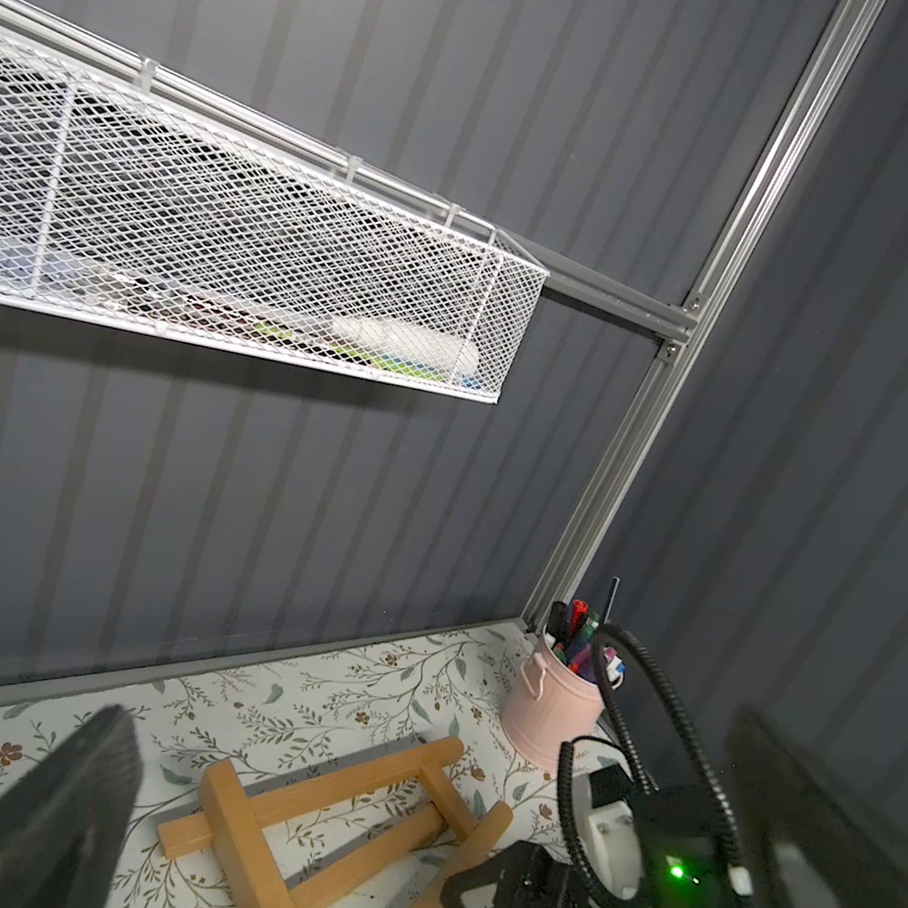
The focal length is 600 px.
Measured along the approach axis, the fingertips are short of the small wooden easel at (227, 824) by 7.3 inches.
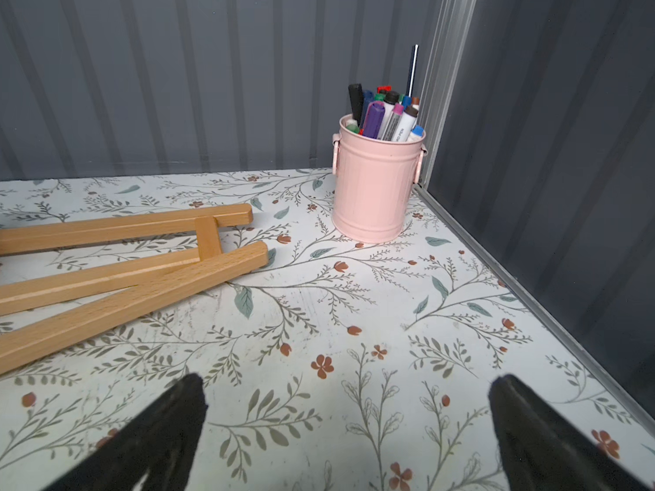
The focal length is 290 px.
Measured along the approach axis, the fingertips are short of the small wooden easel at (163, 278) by 5.0 inches.
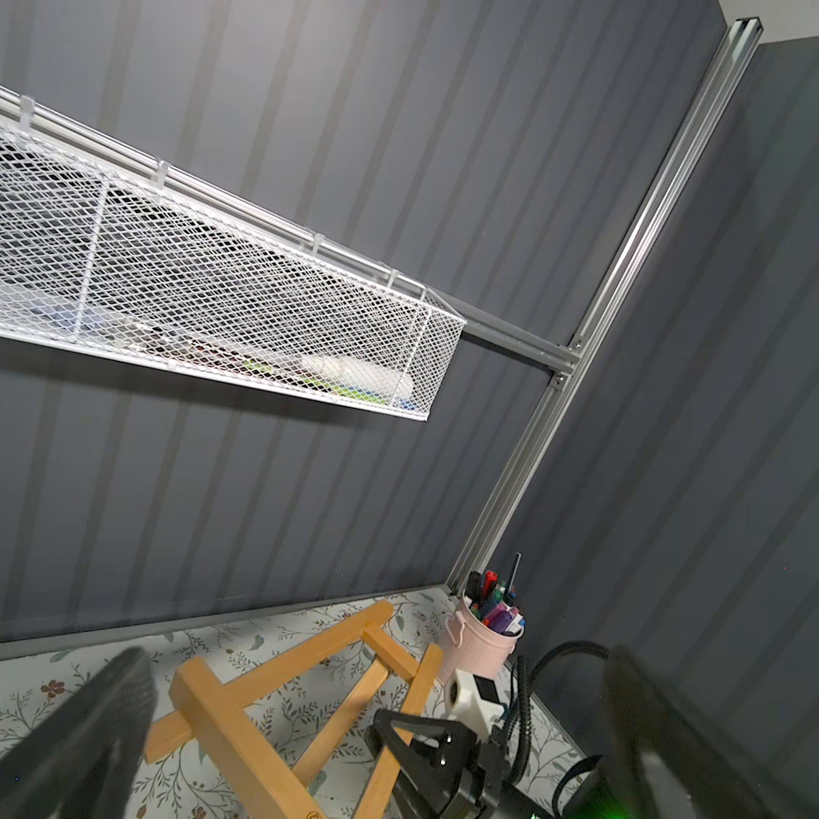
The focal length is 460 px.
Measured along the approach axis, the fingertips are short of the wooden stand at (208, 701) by 5.5 inches.
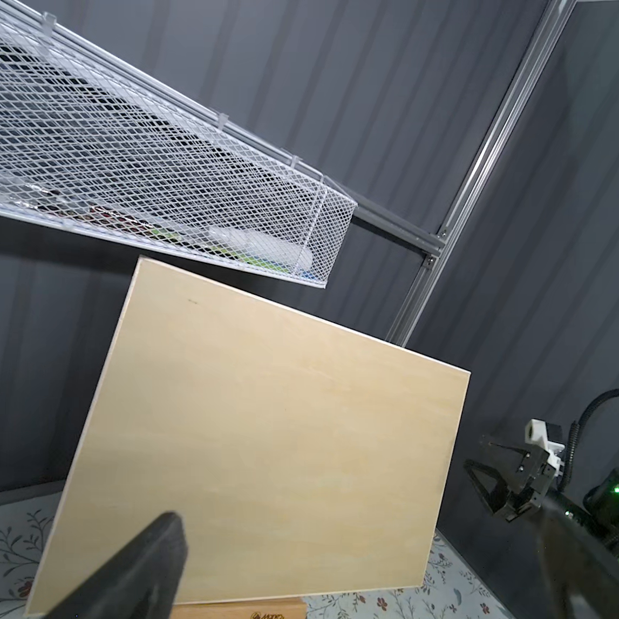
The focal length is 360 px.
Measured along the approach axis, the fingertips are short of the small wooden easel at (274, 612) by 6.1 inches.
